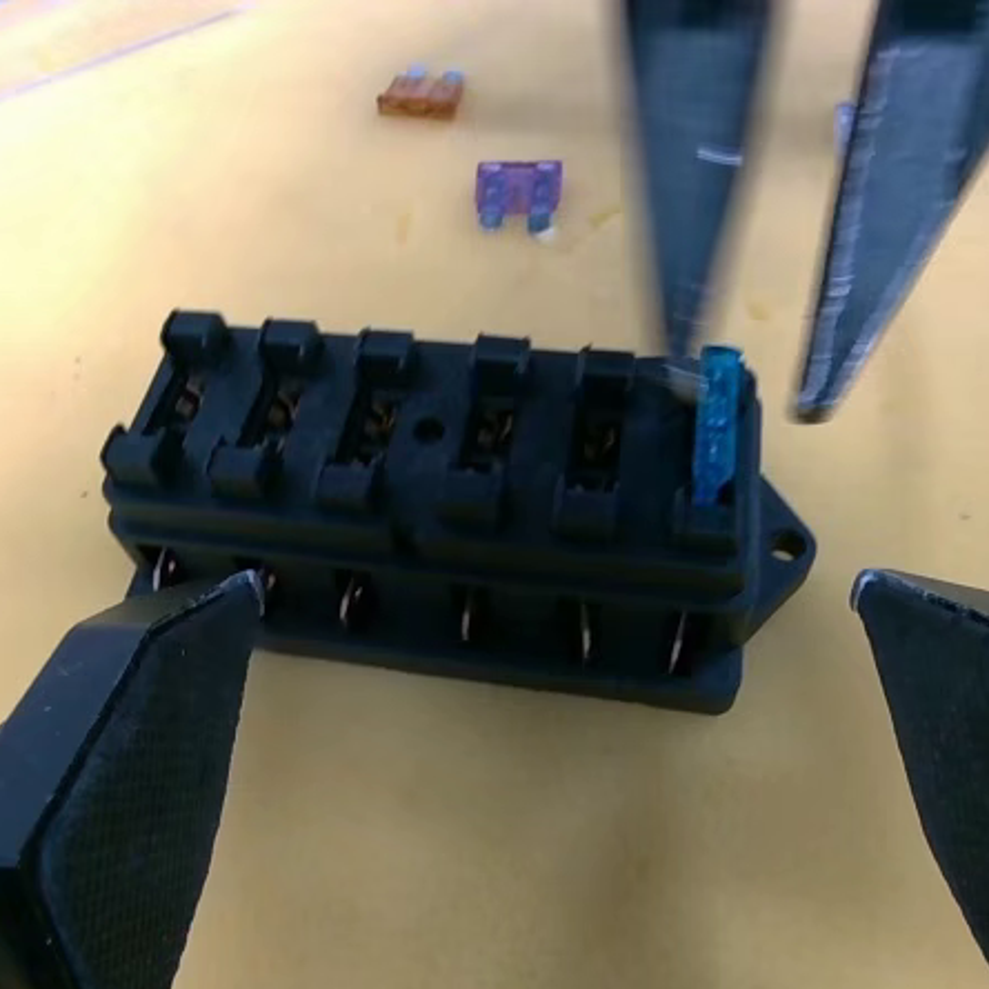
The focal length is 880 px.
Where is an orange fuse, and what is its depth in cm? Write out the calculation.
Pixel: (416, 94)
Edges: (384, 89), (462, 98)
Span in pixels = sqrt((462 - 384)^2 + (98 - 89)^2) = 79 px
Physical span: about 2.0 cm
Depth = focal length * physical span / span in pixels = 880 * 2.0 / 79 = 22.3 cm
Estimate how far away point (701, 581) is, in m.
0.111
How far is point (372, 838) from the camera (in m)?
0.122
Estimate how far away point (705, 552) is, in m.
0.110
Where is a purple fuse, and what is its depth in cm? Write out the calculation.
Pixel: (518, 192)
Edges: (474, 197), (561, 197)
Span in pixels = 561 - 474 = 87 px
Physical span: about 1.9 cm
Depth = focal length * physical span / span in pixels = 880 * 1.9 / 87 = 19.2 cm
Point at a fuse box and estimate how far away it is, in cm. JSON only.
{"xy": [434, 523], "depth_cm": 11.8}
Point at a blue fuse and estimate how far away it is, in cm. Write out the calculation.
Pixel: (716, 430)
Edges: (711, 506), (722, 347)
Span in pixels = sqrt((722 - 711)^2 + (506 - 347)^2) = 159 px
Physical span: about 2.0 cm
Depth = focal length * physical span / span in pixels = 880 * 2.0 / 159 = 11.1 cm
